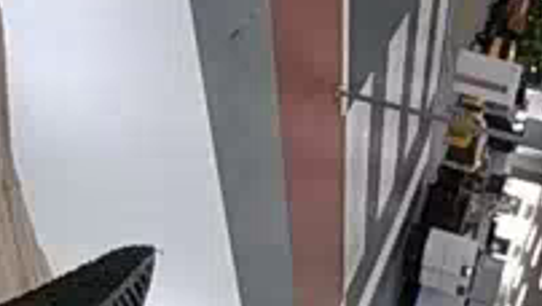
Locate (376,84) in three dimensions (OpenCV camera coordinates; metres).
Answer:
(0.858, -0.550, 4.627)

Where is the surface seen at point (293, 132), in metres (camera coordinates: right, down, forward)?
(0.139, -0.116, 3.347)

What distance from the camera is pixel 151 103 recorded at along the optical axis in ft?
1.770

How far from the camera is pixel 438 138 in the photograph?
28.167ft

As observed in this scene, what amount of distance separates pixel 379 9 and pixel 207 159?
377.2 cm

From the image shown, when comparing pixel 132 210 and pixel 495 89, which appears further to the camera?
pixel 495 89

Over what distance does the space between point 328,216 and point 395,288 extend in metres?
4.664

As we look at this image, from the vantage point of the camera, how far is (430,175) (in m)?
8.917

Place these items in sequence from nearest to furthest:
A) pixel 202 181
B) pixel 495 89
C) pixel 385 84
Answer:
pixel 202 181 < pixel 385 84 < pixel 495 89

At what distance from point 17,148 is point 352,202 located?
4.647 meters

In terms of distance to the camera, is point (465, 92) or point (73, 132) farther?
point (465, 92)

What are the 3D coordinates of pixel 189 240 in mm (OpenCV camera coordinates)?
(-84, 93, 674)

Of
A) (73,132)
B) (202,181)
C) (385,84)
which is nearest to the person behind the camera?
(73,132)

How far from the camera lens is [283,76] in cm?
298.4

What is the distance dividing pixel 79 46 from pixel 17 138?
7.5 centimetres

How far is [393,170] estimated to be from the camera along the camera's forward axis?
6074 mm

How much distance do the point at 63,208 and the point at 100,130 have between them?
0.064 meters

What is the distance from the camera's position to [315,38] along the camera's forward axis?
3206 millimetres

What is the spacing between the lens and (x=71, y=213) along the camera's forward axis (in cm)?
49.8

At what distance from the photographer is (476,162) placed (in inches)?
354.35

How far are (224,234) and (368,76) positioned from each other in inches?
150.02

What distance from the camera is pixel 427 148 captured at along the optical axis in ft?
25.658

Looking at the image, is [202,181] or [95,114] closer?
[95,114]
